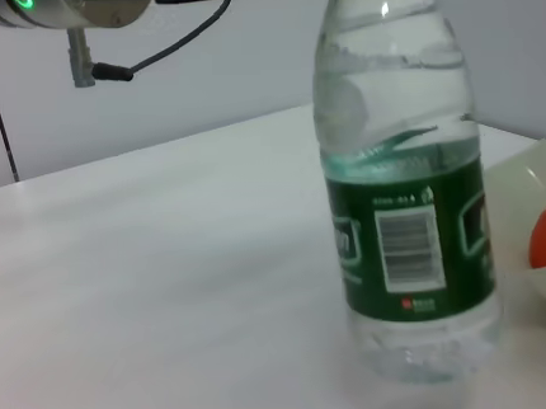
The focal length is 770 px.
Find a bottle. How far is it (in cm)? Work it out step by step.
Pixel: (395, 126)
Edges: (321, 153), (476, 126)
Apparent size = √((476 - 321)² + (153 - 126)²) = 157 px
Actual size ≈ 6.1 cm
Depth = focal length · actual size / apparent size = 770 · 6.1 / 157 = 29.9 cm
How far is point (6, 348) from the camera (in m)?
0.46
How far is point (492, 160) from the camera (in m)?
0.64
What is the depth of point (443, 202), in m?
0.29
